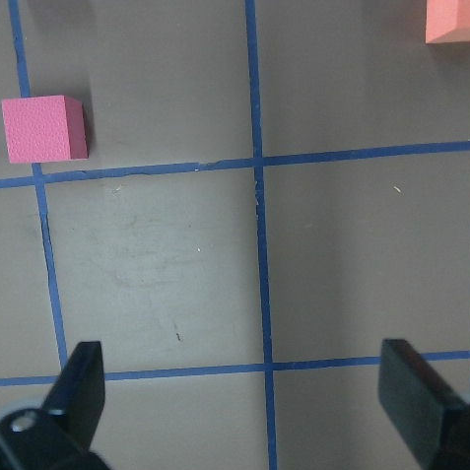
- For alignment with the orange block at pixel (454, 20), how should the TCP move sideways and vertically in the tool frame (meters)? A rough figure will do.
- 0.20 m right and 0.18 m up.
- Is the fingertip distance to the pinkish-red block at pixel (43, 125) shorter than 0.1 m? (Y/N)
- N
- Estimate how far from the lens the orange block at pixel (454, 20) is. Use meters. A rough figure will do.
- 0.41 m or so.
